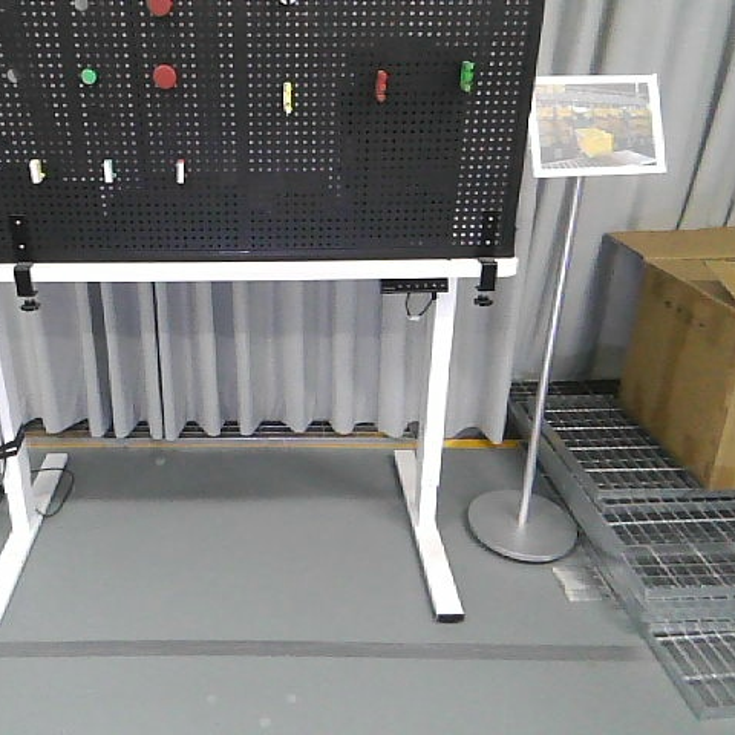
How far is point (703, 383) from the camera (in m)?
1.783
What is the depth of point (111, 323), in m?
2.202
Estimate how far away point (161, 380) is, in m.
2.294
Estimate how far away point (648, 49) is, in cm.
201.7
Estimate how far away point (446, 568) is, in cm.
187.5
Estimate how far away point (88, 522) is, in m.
2.067
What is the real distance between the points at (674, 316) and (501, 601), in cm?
83.2
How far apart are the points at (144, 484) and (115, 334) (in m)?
0.461
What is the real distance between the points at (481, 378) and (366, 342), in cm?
38.0
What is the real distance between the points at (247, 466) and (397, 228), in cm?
109.6
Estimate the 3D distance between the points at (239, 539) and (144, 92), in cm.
119.2
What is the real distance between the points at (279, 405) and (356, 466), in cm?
30.7
